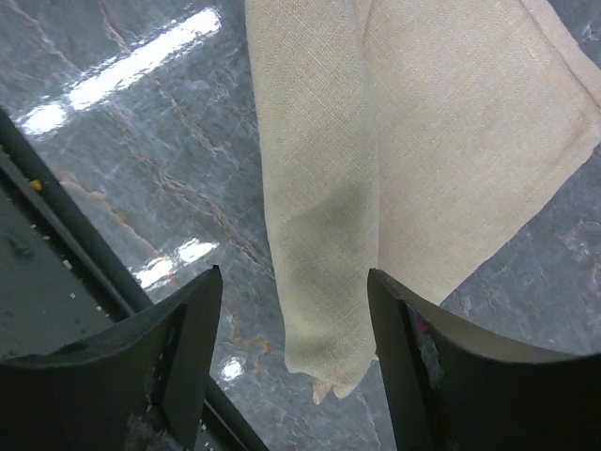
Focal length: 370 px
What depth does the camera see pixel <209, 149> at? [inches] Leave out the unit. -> 7.4
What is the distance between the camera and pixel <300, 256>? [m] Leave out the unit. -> 0.186
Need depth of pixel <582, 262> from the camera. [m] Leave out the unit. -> 0.241
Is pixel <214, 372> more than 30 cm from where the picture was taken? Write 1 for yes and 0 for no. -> 0
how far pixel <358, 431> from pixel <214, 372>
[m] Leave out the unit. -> 0.113
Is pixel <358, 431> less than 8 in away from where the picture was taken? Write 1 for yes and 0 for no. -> 0
